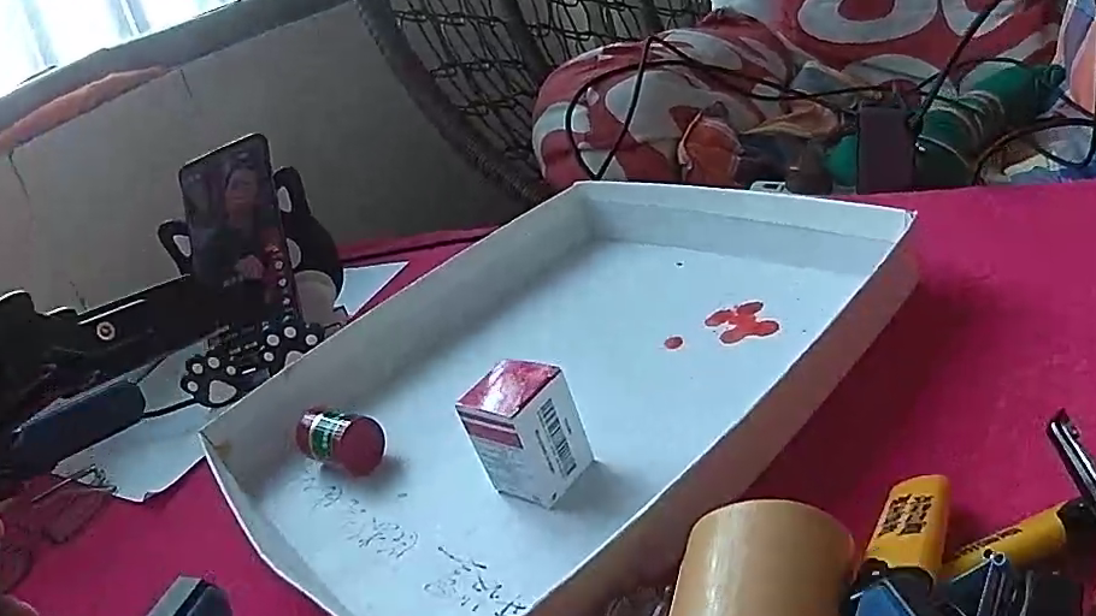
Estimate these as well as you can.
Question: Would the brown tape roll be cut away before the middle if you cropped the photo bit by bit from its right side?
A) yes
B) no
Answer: A) yes

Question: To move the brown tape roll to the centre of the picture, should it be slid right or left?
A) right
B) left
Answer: B) left

